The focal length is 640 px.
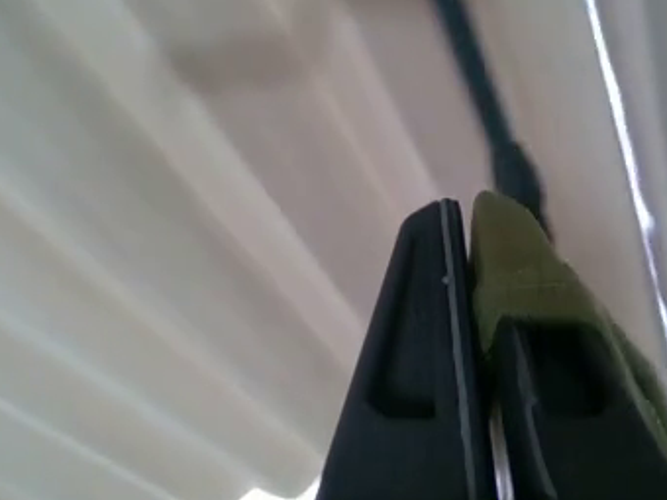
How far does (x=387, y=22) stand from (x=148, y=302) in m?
0.492

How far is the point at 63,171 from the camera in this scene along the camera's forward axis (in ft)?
2.401

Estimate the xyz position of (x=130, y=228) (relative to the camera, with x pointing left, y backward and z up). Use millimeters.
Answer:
(237, -797, 26)

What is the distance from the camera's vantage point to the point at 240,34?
639 mm

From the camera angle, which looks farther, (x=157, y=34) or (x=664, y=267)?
(x=664, y=267)

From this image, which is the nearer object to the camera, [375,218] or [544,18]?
[544,18]

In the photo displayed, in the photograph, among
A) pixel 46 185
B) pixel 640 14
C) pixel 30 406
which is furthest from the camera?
pixel 30 406

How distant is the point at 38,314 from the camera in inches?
35.40

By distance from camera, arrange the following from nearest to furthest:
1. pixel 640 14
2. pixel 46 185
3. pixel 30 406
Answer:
pixel 640 14
pixel 46 185
pixel 30 406

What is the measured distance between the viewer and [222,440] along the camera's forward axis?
1.145 meters

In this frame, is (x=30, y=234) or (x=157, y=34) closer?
(x=157, y=34)

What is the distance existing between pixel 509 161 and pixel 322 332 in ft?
1.947

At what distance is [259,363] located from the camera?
99.8 cm

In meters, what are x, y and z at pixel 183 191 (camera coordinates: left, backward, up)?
(0.172, -0.779, 0.069)

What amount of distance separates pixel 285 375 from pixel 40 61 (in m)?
0.566

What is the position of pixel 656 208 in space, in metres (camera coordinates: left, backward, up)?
(-0.406, -0.759, 0.052)

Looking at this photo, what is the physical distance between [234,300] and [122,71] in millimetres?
358

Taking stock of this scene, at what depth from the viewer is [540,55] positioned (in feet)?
2.093

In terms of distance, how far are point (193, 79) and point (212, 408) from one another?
1.993ft

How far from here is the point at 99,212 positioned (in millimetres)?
774

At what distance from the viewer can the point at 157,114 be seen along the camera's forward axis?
2.246ft

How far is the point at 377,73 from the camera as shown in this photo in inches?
24.80

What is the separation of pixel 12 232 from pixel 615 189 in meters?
0.716
